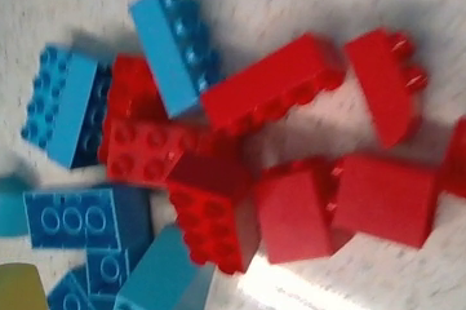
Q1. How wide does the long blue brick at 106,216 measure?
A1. 32 millimeters

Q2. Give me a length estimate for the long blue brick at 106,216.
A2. 67 millimeters

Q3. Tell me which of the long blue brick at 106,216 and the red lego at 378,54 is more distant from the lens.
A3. The long blue brick

